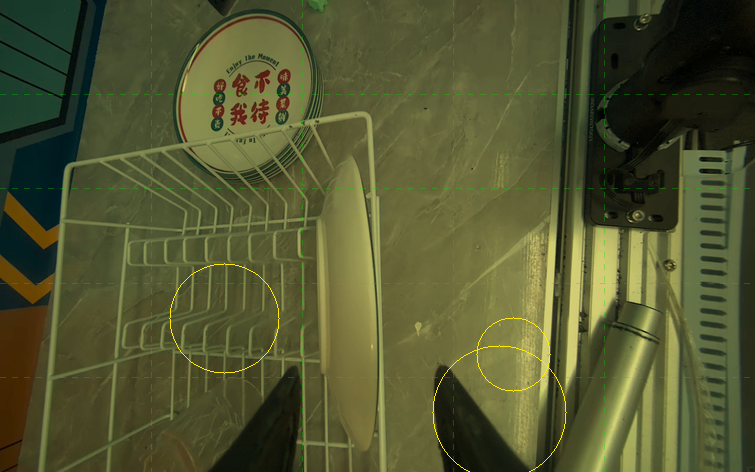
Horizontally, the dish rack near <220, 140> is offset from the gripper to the left.
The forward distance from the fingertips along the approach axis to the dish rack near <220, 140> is twenty centimetres.
